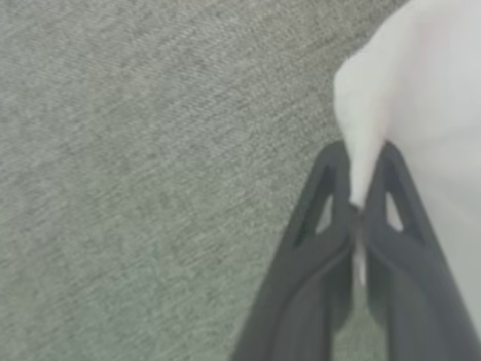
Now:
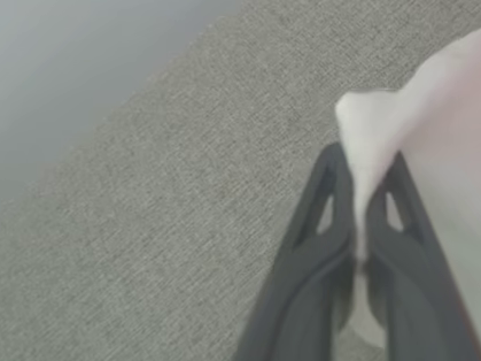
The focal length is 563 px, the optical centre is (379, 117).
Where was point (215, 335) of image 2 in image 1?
[167, 33]
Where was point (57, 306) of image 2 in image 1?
out of view
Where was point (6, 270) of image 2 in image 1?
out of view
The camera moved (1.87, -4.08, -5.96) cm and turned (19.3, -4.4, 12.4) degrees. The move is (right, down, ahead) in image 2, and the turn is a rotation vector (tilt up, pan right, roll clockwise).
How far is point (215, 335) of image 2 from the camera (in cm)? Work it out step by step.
Match in image 1: (167, 33)
Lens distortion: small
With the camera's turn undone = (167, 33) rotated by (-19.3, 4.4, -12.4) degrees = (219, 266)
Shift in y = 266 - 335 = -69 px
Pixels from centre = 266 - 117 = 149 px
Depth = (focal length · move down - pixels from centre · move ahead) / shift = (563 · (-4.08) - 149 · (-5.96)) / (-69) = (-2297.04 - (-888.04)) / (-69) = -1409 / (-69) = 20.4 cm
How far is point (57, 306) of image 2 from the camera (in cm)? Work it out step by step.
Match in image 1: out of view, so can't triangulate
Depth by eye ≈ 22.5 cm
